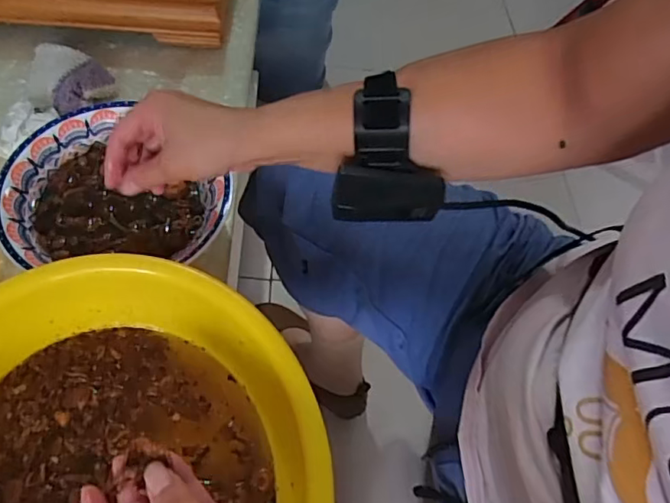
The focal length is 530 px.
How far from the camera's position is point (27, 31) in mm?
593

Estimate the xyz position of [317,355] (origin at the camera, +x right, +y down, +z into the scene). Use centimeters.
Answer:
(-3.3, 14.7, 79.6)

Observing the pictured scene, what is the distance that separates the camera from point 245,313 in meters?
0.359

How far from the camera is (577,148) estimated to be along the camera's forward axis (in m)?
0.349

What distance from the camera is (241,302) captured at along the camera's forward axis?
0.363 metres

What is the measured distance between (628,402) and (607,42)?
0.584 feet

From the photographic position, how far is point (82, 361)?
0.391 m

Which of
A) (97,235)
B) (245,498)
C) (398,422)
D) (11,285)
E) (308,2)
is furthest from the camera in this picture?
(308,2)

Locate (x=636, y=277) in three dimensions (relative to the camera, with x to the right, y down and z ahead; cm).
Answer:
(12.4, 0.9, 25.4)

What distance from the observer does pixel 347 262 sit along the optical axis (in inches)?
21.36

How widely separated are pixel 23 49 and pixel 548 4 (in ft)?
5.233

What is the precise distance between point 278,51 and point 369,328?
74.6 centimetres

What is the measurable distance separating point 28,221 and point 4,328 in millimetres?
121

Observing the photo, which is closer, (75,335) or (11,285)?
(11,285)

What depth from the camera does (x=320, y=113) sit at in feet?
1.155

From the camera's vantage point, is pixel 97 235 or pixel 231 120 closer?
pixel 231 120

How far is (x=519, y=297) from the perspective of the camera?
44.6 cm

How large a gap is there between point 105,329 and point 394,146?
0.859ft

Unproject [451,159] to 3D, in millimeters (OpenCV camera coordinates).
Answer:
(74, -63, 367)

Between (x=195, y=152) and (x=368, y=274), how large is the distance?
0.794 ft

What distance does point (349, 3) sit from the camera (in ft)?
5.443

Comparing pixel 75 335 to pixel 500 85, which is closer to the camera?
pixel 500 85

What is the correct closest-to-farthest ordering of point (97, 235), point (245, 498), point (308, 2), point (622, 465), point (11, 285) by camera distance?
point (622, 465) → point (11, 285) → point (245, 498) → point (97, 235) → point (308, 2)
